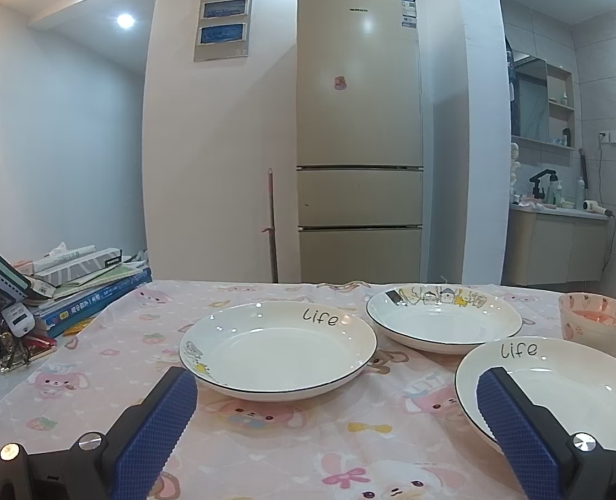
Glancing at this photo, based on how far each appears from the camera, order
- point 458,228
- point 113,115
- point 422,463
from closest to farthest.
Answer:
1. point 422,463
2. point 458,228
3. point 113,115

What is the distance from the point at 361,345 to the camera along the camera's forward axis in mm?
340

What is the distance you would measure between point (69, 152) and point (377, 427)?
3.312m

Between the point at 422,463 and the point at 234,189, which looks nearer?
the point at 422,463

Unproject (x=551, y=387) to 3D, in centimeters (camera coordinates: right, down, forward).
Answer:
(23.7, 13.3, 24.8)

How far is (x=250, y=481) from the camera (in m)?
0.187

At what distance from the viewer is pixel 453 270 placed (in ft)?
5.304

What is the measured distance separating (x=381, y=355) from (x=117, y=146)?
3847 mm

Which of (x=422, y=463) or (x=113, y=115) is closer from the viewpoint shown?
(x=422, y=463)

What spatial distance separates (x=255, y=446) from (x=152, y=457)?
17.9cm

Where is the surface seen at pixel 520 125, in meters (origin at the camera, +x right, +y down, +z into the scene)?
(1.334, -0.824, 1.748)

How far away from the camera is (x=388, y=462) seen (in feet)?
0.656

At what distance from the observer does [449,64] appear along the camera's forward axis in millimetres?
1486

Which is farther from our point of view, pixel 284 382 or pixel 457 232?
pixel 457 232

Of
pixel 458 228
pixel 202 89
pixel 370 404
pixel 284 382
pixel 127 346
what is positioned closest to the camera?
pixel 370 404

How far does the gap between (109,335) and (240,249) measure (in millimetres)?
1498

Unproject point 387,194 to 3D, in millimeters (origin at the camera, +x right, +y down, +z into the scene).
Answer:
(323, -231, 1361)

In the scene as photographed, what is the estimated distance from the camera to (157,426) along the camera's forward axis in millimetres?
76

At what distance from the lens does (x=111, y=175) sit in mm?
3159

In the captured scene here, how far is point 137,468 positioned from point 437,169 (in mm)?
1967

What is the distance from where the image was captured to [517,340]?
0.987 ft

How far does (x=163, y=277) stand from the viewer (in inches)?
75.94

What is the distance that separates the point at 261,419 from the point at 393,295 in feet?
0.960
